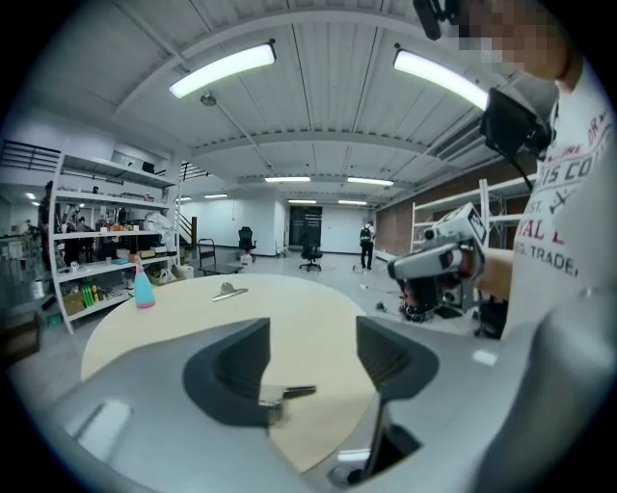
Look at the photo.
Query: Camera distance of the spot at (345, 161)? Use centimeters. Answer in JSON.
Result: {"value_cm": 315.1}
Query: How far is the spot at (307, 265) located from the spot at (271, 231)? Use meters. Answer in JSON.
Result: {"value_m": 1.868}
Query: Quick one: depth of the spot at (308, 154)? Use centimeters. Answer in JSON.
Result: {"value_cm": 295.9}
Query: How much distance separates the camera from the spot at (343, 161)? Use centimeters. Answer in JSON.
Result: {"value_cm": 315.5}
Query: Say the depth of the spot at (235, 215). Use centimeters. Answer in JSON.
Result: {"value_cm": 500.0}
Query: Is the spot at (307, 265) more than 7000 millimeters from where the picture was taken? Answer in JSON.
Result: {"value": false}
